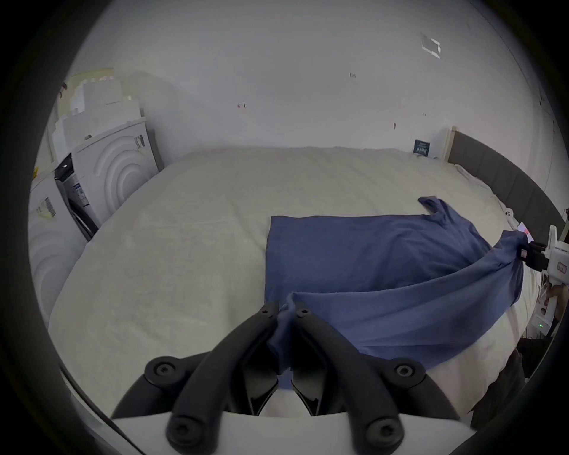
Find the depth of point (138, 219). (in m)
0.371 m
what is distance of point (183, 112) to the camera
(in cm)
73.7 cm
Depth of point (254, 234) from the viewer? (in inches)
12.5 in
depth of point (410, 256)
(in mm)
259 mm
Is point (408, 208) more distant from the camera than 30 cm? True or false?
True
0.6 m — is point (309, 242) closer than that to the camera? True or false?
True
